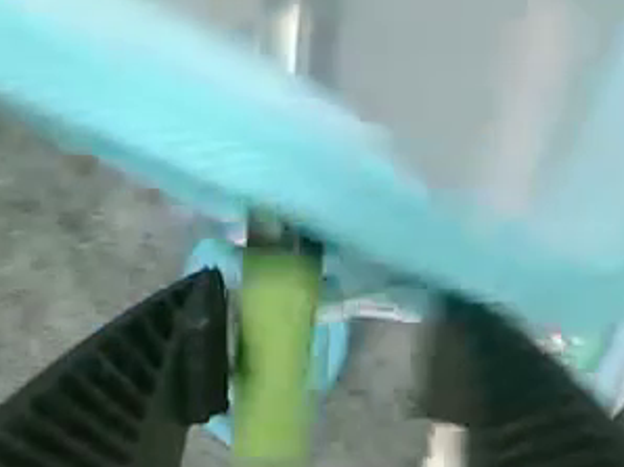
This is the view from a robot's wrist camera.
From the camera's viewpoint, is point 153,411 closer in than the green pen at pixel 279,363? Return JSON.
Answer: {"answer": true}
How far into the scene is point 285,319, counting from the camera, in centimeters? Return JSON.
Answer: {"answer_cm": 13.5}
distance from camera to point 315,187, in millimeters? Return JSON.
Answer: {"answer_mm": 125}
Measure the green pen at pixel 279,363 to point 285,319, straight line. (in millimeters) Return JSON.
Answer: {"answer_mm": 6}
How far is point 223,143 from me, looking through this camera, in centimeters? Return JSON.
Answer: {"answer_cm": 12.2}
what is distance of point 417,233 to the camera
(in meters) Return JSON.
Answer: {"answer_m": 0.129}
